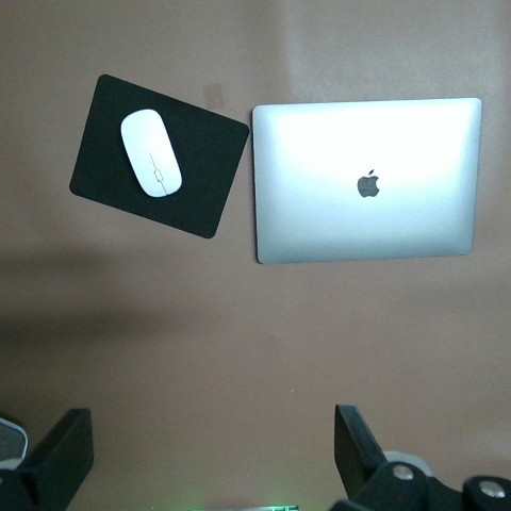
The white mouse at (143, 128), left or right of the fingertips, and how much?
Left: 11.6 cm.
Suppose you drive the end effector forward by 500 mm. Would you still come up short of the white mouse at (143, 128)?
No.
